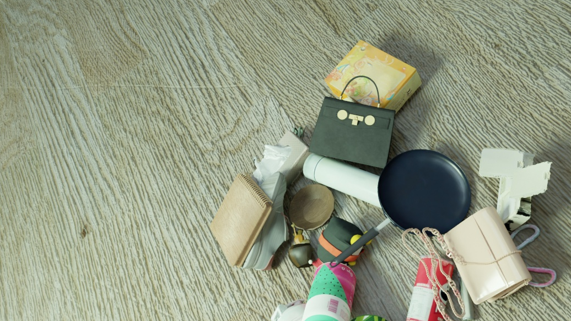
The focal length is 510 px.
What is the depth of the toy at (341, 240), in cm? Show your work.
Edges: (316, 247), (364, 247)
True span across the line of sight ≈ 10.2 cm
Span in the image = 364 - 316 = 48 px
Distance = focal length · true span / span in the image = 510 · 10.2 / 48 = 108.4 cm
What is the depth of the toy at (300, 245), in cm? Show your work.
Edges: (302, 229), (297, 268)
True span across the line of sight ≈ 8.7 cm
Span in the image = √((302 - 297)² + (268 - 229)²) = 39 px
Distance = focal length · true span / span in the image = 510 · 8.7 / 39 = 113.8 cm
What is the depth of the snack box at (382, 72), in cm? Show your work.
Edges: (339, 62), (408, 99)
True span across the line of sight ≈ 19.5 cm
Span in the image = √((408 - 339)² + (99 - 62)²) = 78 px
Distance = focal length · true span / span in the image = 510 · 19.5 / 78 = 127.5 cm
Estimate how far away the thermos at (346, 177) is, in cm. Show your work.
Edges: (304, 161), (377, 191)
True span across the line of sight ≈ 18.2 cm
Span in the image = √((377 - 304)² + (191 - 161)²) = 79 px
Distance = focal length · true span / span in the image = 510 · 18.2 / 79 = 117.5 cm
